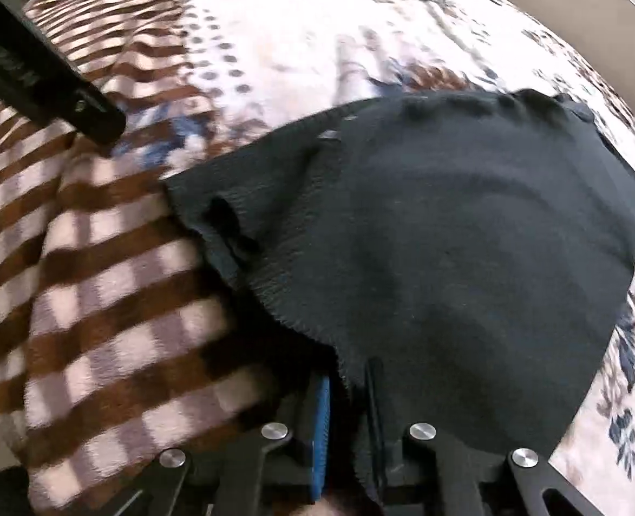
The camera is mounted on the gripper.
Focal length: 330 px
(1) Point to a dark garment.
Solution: x=431, y=237
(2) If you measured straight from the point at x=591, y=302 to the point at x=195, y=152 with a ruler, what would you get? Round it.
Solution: 28 centimeters
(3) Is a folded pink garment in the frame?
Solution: no
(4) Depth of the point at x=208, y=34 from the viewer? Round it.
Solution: 22 centimeters
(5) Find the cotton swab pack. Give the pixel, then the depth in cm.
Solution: can't see any cotton swab pack
